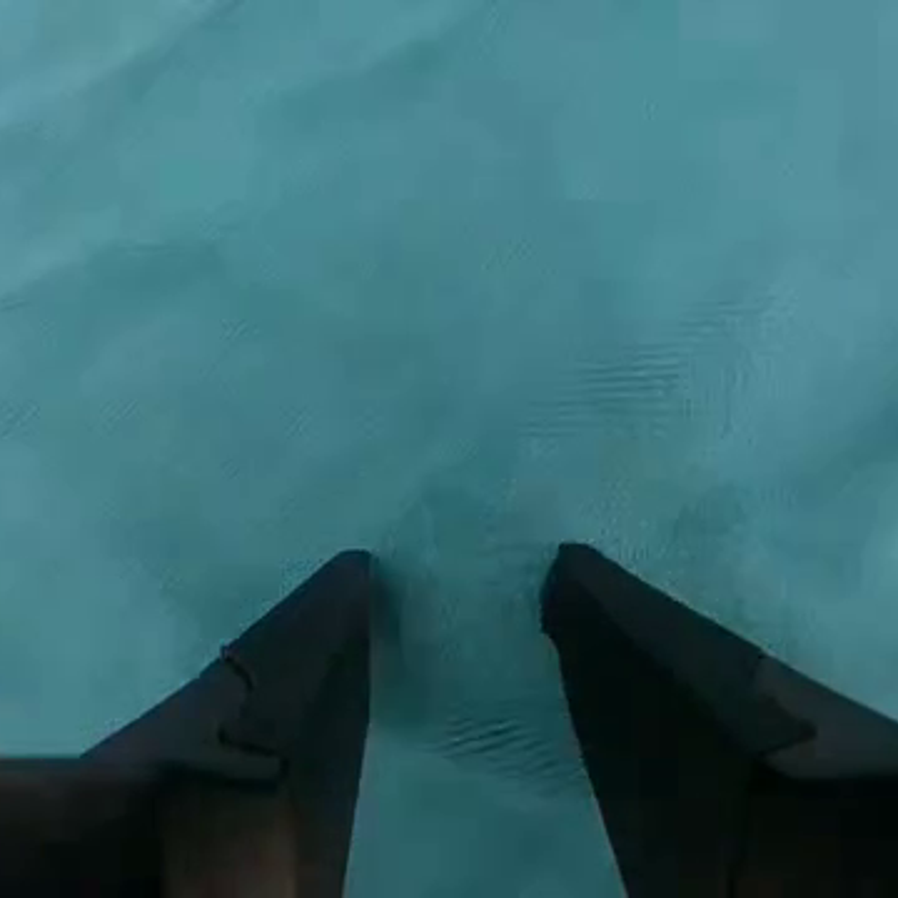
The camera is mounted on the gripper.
The teal cloth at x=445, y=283 sits 0.113 metres from the camera.
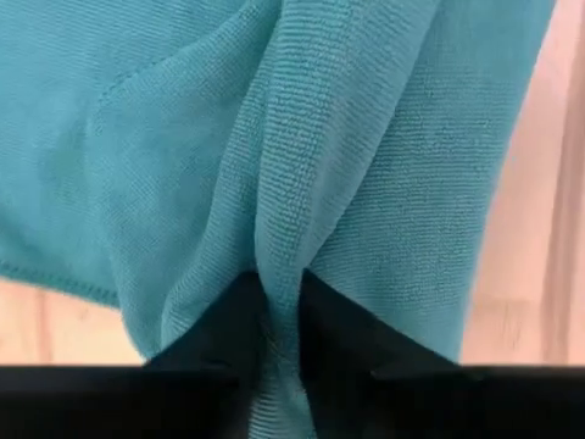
The teal cloth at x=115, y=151 sits 0.114 metres from the camera.
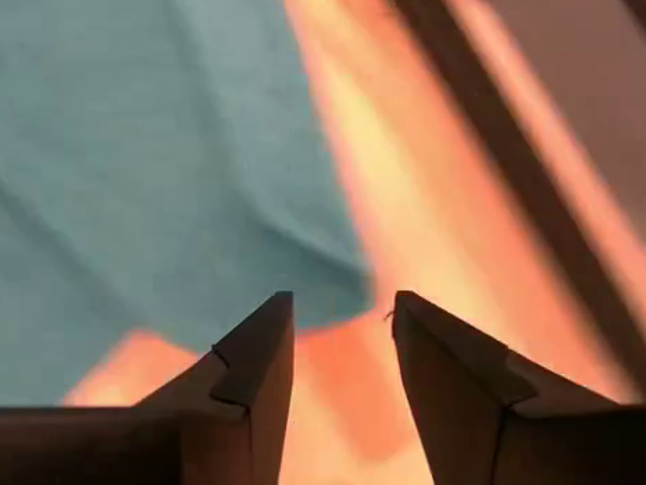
The teal cloth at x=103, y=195 sits 0.226 metres from the camera.
